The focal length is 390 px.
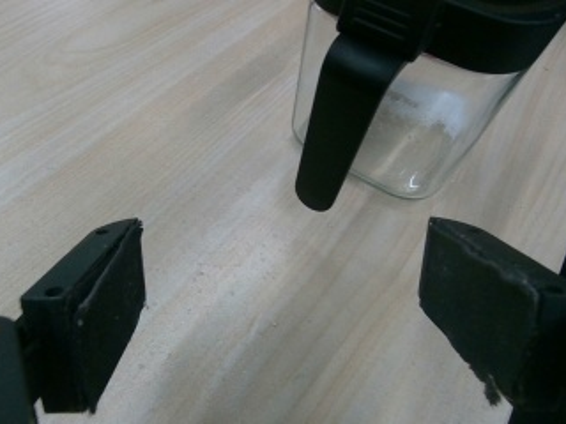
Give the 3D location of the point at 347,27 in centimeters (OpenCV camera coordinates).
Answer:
(1.7, -5.0, 10.6)

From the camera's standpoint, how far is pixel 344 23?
106mm

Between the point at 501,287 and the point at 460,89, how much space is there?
0.228ft

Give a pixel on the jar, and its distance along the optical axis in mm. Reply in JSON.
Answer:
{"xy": [411, 124], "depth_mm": 137}

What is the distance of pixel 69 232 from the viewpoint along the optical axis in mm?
148

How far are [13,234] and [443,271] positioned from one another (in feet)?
0.508

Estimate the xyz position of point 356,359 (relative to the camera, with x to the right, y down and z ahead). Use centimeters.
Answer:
(2.5, 5.1, 13.4)

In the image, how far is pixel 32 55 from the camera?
0.672 feet

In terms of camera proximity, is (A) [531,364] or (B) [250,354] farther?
(B) [250,354]

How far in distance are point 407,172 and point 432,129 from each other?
0.022 metres

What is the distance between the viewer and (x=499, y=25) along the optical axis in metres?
0.101

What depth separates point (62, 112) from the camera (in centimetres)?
18.3

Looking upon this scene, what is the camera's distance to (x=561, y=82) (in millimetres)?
230

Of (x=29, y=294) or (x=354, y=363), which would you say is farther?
(x=354, y=363)

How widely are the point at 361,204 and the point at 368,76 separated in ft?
0.242

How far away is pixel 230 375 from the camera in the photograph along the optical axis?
12.6 centimetres

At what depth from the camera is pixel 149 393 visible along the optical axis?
0.396 ft

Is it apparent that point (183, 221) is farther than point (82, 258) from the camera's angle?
Yes
